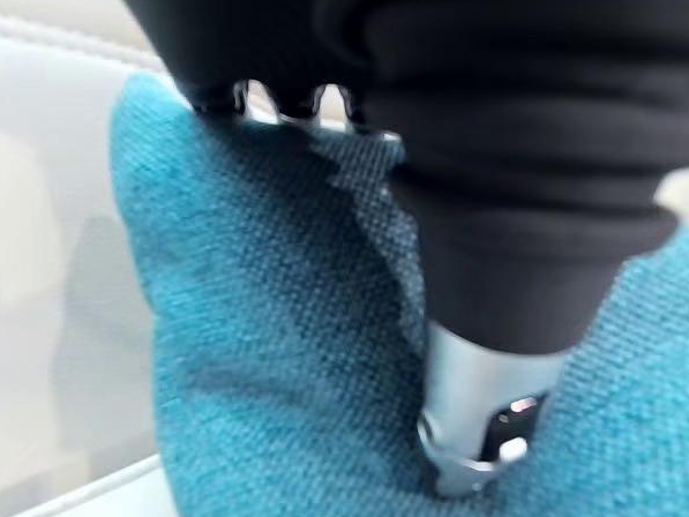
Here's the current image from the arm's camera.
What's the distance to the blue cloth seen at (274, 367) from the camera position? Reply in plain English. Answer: The camera is separated from the blue cloth seen at (274, 367) by 88 mm.
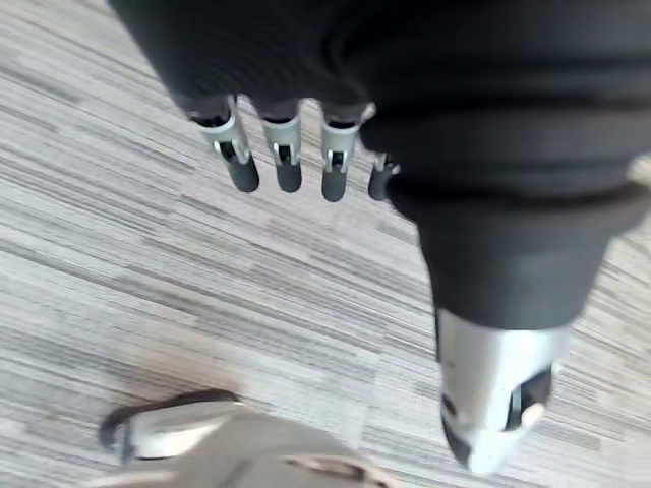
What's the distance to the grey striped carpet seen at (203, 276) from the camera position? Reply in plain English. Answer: The camera is separated from the grey striped carpet seen at (203, 276) by 500 mm.
